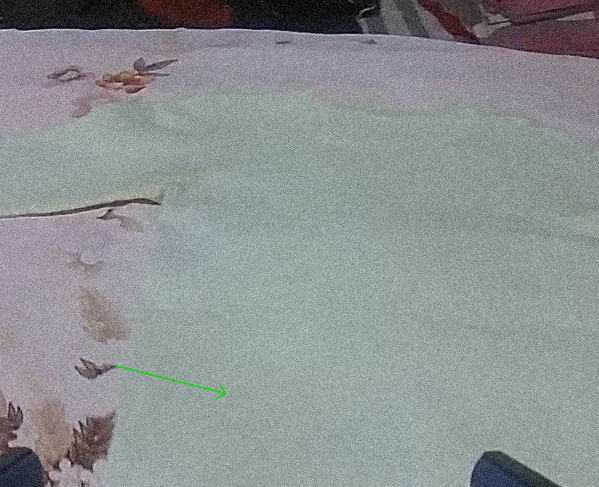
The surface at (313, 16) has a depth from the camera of 145.8cm.
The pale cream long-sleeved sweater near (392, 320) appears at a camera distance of 41.9cm.
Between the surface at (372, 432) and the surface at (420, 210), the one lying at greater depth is the surface at (420, 210).
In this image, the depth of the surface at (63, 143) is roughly 55.8cm.
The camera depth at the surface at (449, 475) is 33.0cm.
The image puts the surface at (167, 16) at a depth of 135.6cm.
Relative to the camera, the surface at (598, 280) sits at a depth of 46.5cm.
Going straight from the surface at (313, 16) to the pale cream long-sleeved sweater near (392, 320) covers 118.8cm.
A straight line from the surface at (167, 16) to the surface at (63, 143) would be 90.0cm long.
